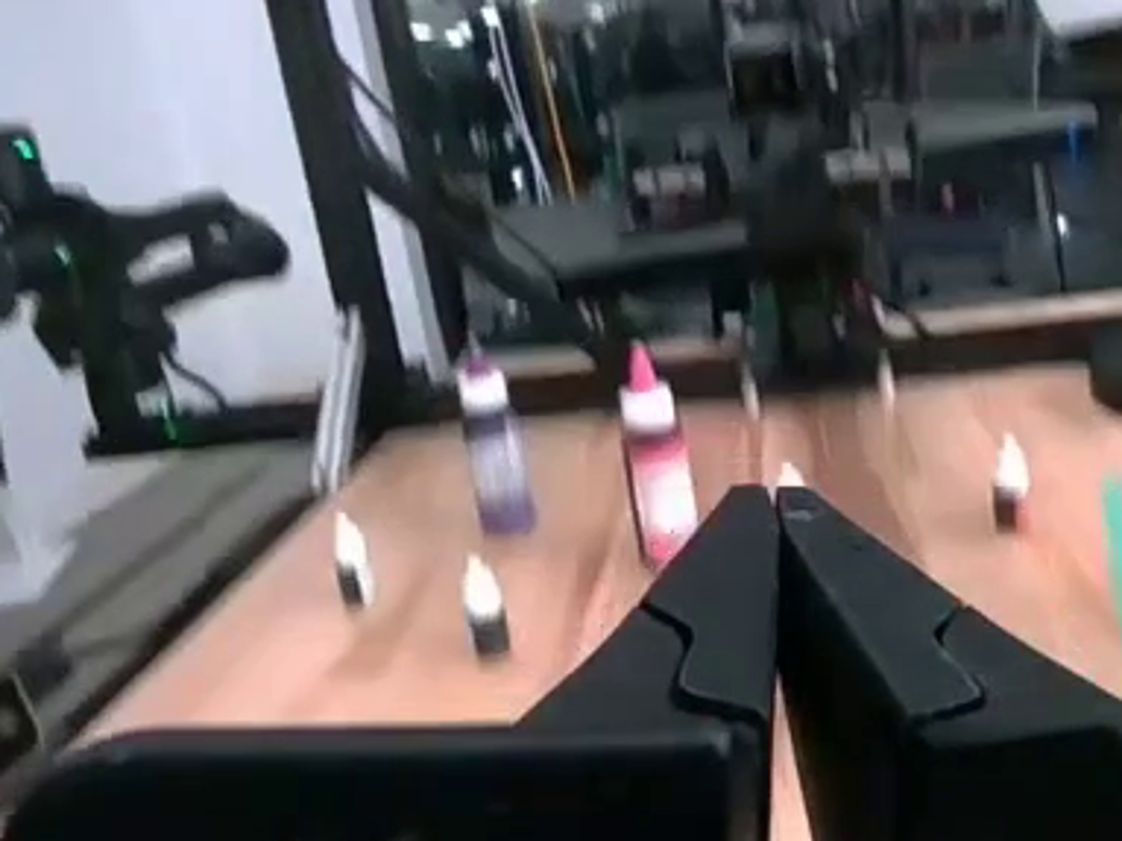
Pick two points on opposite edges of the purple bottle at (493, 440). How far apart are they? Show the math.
Actual span ≈ 11.7 cm
Endpoints: (474, 346), (511, 530)
Span in pixels = √((511 - 474)² + (530 - 346)²) = 188 px
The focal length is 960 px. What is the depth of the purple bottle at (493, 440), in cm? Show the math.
Depth = focal length × actual span / span in pixels = 960 × 11.7 / 188 = 59.7 cm
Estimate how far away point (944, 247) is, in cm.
341.7
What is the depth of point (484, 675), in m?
0.45
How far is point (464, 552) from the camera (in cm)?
58.2
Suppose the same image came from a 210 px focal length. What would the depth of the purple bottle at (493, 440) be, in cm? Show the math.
Depth = focal length × actual span / span in pixels = 210 × 11.7 / 188 = 13.1 cm
